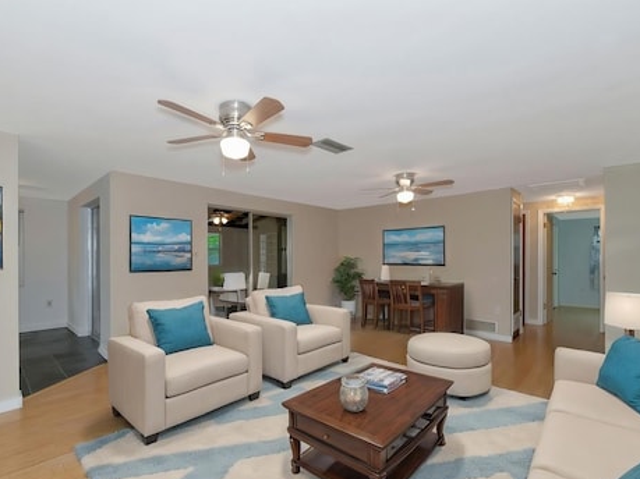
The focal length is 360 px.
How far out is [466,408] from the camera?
119 inches

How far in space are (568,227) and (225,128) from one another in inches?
390

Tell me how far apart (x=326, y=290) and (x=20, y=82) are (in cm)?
596

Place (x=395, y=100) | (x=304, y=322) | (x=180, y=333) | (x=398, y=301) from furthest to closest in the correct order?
(x=398, y=301)
(x=304, y=322)
(x=180, y=333)
(x=395, y=100)

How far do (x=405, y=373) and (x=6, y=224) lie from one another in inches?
131

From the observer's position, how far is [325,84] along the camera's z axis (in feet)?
6.92

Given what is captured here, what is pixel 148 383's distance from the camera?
227cm

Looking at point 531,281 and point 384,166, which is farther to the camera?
point 531,281

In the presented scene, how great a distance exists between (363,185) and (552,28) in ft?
11.5

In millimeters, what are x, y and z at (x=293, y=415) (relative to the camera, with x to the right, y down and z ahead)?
(-165, 1024, 2093)

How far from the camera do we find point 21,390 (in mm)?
3104

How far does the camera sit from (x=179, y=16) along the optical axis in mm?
1448

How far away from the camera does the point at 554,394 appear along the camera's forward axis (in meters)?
2.32

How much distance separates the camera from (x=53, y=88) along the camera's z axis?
202cm

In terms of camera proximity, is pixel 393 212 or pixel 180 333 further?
pixel 393 212

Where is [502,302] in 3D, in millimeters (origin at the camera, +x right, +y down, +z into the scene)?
(2662, 941, 5636)

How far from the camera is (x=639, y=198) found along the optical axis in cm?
421

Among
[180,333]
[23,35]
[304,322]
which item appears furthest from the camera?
[304,322]

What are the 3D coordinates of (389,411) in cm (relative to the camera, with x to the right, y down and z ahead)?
(38, 97, 208)

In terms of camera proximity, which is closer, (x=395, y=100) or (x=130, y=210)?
(x=395, y=100)

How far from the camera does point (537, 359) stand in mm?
4532

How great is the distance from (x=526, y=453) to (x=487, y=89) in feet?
7.37

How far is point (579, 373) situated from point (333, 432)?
6.03ft
